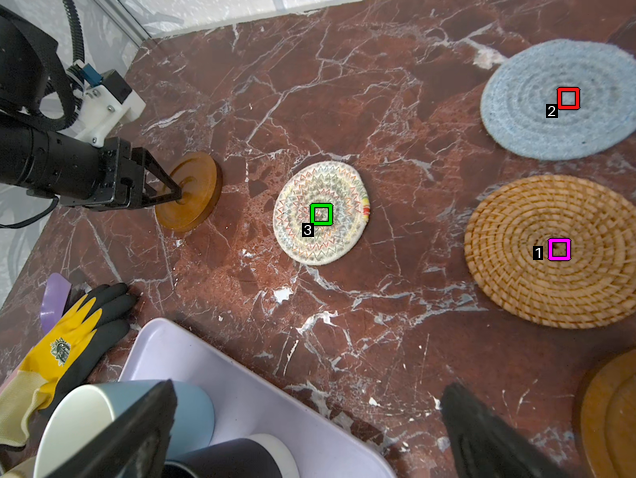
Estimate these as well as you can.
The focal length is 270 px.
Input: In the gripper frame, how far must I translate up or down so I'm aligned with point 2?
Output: up 8.5 centimetres
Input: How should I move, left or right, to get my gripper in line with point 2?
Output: right
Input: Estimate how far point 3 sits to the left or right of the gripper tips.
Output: right 2.1 centimetres
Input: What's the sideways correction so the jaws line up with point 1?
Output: right 18.4 centimetres
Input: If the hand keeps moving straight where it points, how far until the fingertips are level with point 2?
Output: 17.8 centimetres
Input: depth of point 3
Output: 27.6 centimetres
